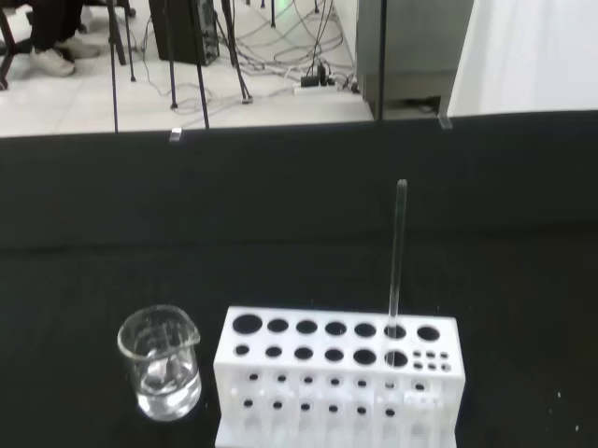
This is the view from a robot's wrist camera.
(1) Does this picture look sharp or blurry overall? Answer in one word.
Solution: Blurry
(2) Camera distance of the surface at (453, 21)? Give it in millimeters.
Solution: 2347 millimeters
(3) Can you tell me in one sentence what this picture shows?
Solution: A clear glass beaker and a white test tube rack with a glass rod standing in it sit on a black surface, with a pale floor, cables and someone's shoes in the background.
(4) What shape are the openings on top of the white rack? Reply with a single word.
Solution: Round
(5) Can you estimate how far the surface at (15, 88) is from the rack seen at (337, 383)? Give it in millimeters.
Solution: 2945 millimeters
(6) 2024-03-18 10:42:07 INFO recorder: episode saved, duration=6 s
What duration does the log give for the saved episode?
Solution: The log gives a duration of 6 s.
